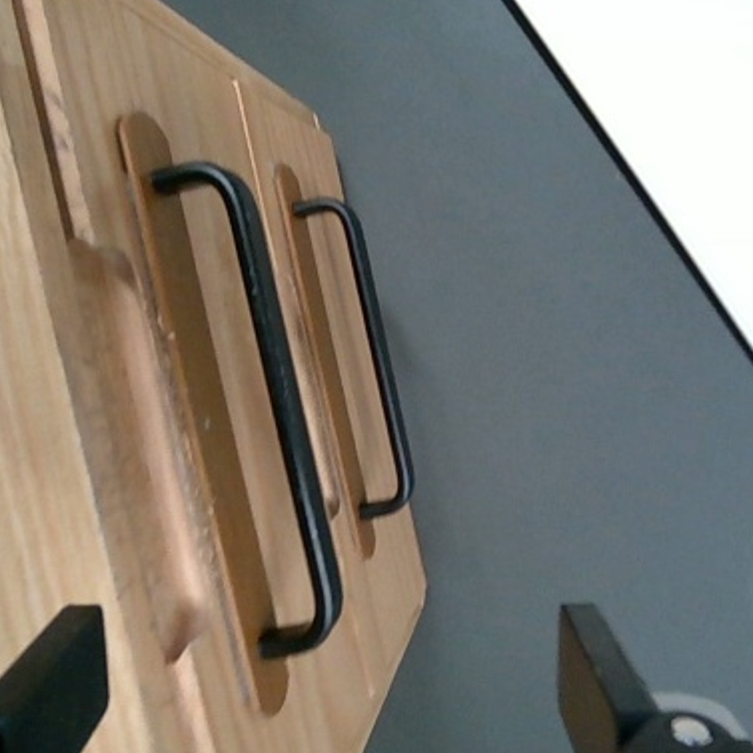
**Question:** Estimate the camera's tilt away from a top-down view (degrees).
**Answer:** 15 degrees

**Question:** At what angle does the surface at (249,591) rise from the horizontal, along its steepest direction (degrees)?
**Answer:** 86 degrees

